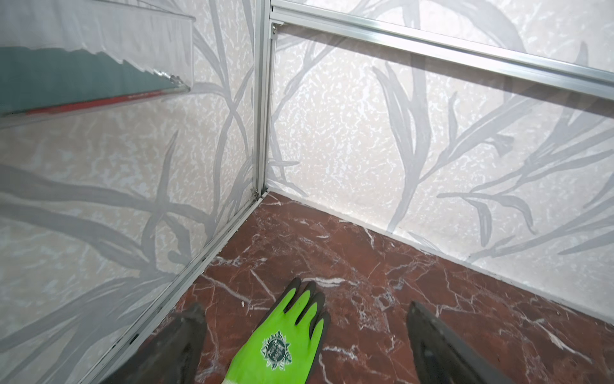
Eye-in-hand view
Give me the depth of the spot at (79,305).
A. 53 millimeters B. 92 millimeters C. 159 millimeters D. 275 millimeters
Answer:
D.
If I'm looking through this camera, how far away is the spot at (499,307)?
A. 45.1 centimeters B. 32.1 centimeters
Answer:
A.
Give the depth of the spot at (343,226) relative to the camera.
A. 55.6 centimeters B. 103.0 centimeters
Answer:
A.
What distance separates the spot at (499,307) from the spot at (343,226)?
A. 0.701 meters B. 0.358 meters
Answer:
B.
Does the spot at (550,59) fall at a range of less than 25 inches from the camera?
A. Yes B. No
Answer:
A.
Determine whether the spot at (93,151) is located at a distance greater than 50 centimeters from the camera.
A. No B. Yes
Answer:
A.
